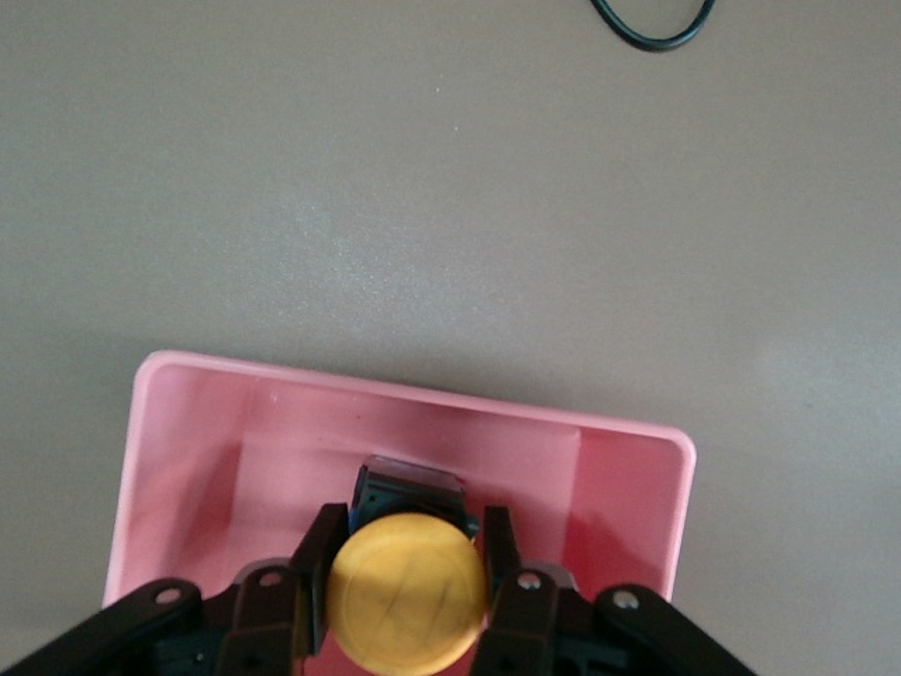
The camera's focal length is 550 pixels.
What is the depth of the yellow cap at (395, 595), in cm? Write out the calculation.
Physical span ≈ 3.7 cm
Opposite edges: (327, 595), (484, 595)
Span in the image = 484 - 327 = 157 px
Depth = focal length * physical span / span in the image = 550 * 3.7 / 157 = 13.0 cm
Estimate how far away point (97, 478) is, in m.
0.199
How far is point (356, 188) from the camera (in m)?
0.206
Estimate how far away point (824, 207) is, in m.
0.222
